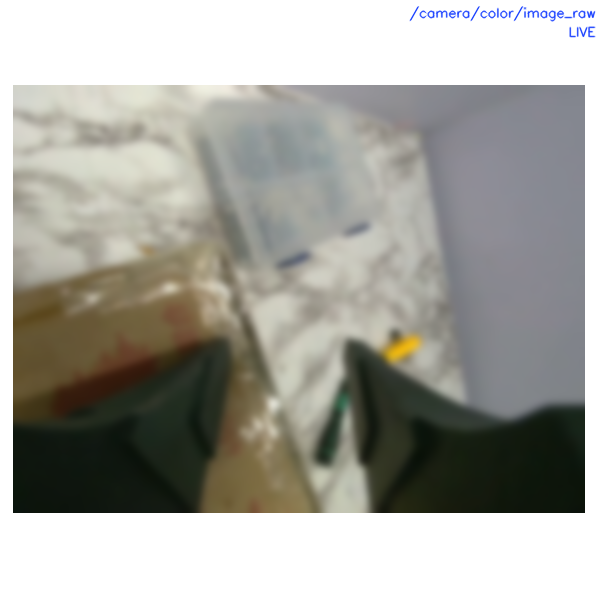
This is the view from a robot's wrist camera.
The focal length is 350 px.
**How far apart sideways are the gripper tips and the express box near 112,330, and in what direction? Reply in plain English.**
From here, 5.9 centimeters to the left.

